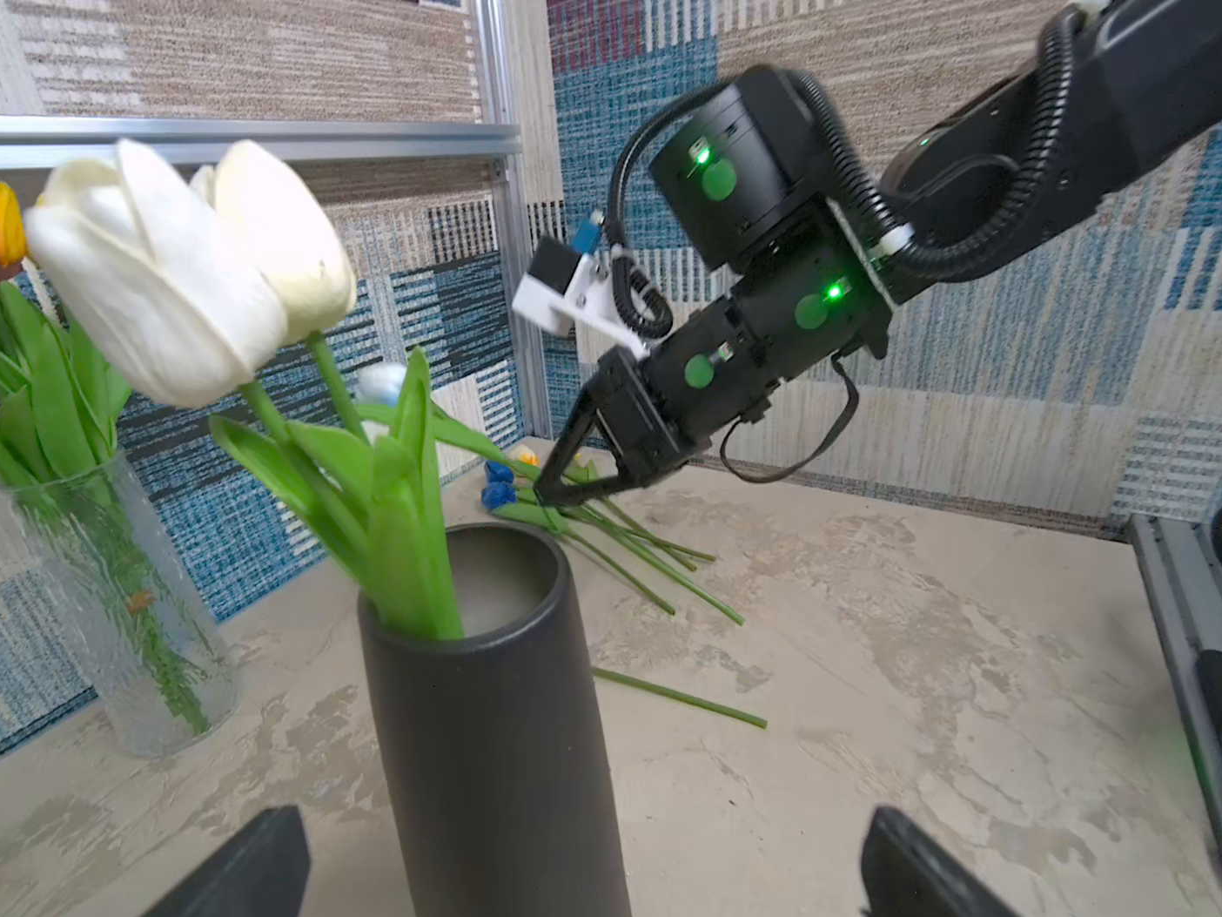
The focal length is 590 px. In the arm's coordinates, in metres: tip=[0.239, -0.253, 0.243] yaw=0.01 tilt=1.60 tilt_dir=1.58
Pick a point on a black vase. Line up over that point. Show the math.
Black vase: at (485, 705)
Spot straight below the gripper: below the picture
Offset right in the picture ≈ -0.030 m
Offset up in the picture ≈ 0.071 m
Picture right, in the arm's axes = (cos(yaw), sin(yaw)) = (cos(0.01), sin(0.01)) = (1.000, 0.010)
Picture up, in the arm's axes = (-sin(yaw), cos(yaw)) = (-0.010, 1.000)
Move = offset right * picture right + offset up * picture up = -0.030 * (1.000, 0.010) + 0.071 * (-0.010, 1.000) = (-0.031, 0.071) m
New position = tip + move = (0.239, -0.253) + (-0.031, 0.071) = (0.208, -0.182) m
Distance to move = sqrt((-0.031)^2 + 0.071^2) = 0.077 m
Lined up already (within 0.02 m)? 0.077 >= 0.02, so no
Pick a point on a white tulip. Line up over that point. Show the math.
White tulip: at (160, 285)
Spot straight below the gripper: below the picture
Offset right in the picture ≈ -0.066 m
Offset up in the picture ≈ 0.052 m
Picture right, in the arm's axes = (cos(yaw), sin(yaw)) = (cos(0.01), sin(0.01)) = (1.000, 0.010)
Picture up, in the arm's axes = (-sin(yaw), cos(yaw)) = (-0.010, 1.000)
Move = offset right * picture right + offset up * picture up = -0.066 * (1.000, 0.010) + 0.052 * (-0.010, 1.000) = (-0.067, 0.051) m
New position = tip + move = (0.239, -0.253) + (-0.067, 0.051) = (0.172, -0.202) m
Distance to move = sqrt((-0.067)^2 + 0.051^2) = 0.084 m
Lined up already (within 0.02 m)? 0.084 >= 0.02, so no
